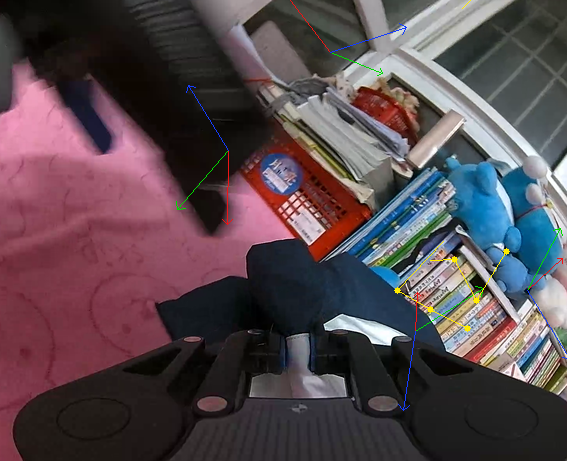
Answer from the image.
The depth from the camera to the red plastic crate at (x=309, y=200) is 54 centimeters.
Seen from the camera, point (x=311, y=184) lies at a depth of 54 centimeters.
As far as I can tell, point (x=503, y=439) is 3 centimeters from the camera.
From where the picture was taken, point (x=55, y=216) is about 14 centimeters away.
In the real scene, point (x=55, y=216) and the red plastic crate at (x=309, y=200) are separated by 45 centimeters, point to point.
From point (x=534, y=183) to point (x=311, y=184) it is 46 centimeters.
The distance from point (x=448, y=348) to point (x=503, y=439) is 55 centimeters.
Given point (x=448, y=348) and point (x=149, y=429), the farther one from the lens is point (x=448, y=348).
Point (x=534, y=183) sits 40 centimeters from the camera.
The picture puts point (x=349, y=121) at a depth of 53 centimeters.
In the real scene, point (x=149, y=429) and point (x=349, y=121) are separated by 57 centimeters, point to point.
